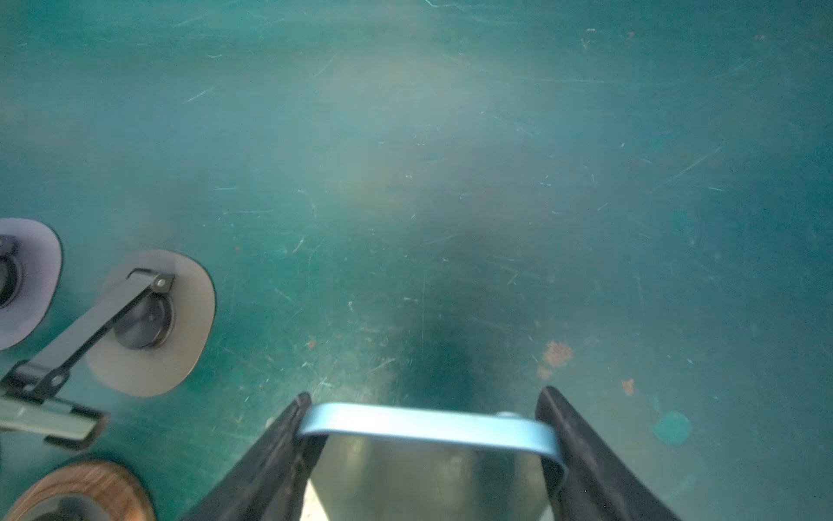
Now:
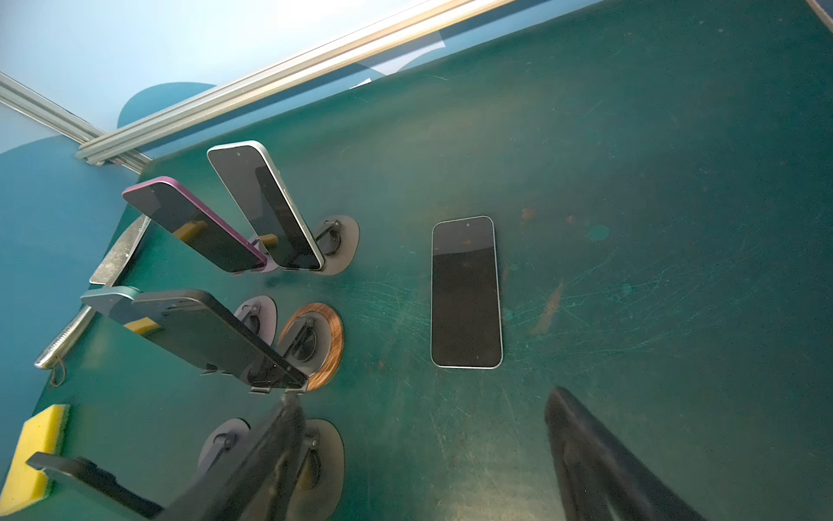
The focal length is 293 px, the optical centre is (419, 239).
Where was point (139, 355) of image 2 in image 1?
out of view
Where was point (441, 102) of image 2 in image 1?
[418, 54]
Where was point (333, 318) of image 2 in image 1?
[131, 516]
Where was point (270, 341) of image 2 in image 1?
out of view
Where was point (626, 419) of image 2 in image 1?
out of view
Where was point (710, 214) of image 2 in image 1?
out of view
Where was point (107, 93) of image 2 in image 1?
out of view
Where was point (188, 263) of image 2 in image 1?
out of view
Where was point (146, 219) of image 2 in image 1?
out of view
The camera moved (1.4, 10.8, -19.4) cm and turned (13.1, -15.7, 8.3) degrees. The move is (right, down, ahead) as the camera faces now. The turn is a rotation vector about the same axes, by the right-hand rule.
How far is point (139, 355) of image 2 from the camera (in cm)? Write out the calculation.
Match in image 1: out of view, so can't triangulate
Estimated depth: about 45.3 cm
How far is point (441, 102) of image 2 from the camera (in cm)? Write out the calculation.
Match in image 1: (418, 54)
Lens distortion: small, but non-square pixels can throw off triangulation
Estimated depth: about 43.0 cm
